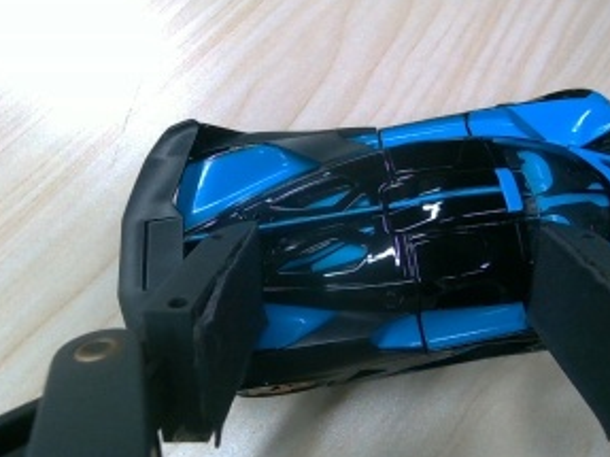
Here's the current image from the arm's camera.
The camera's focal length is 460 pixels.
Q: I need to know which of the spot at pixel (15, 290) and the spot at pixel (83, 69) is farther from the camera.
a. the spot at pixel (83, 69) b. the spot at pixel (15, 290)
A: a.
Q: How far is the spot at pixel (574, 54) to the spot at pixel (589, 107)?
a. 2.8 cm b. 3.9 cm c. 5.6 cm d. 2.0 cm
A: c.
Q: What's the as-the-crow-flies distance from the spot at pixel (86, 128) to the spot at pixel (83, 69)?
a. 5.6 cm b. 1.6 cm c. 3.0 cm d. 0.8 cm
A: c.
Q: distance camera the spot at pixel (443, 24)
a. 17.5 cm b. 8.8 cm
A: a.
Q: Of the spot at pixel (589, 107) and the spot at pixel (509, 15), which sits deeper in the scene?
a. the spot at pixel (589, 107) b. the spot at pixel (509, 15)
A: b.
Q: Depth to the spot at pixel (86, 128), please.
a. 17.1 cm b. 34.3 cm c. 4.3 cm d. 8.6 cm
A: a.
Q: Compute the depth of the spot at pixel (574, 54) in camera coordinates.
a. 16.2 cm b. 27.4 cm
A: a.
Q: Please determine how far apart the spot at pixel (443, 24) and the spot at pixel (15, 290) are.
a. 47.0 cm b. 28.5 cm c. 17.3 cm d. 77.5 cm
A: c.
